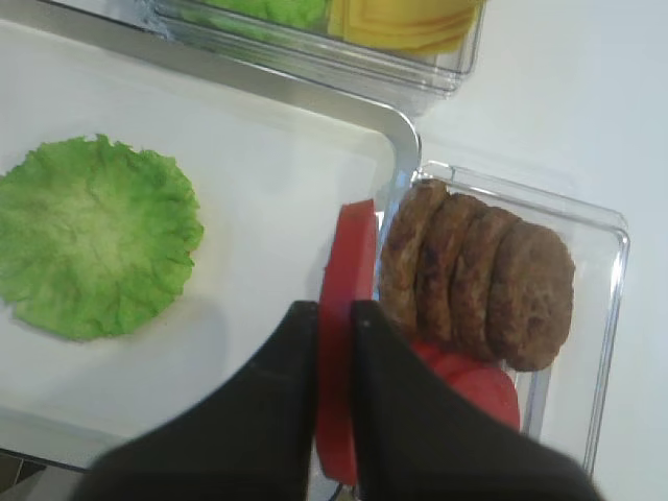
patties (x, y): (475,283)
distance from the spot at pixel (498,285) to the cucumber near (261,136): No cucumber in view.
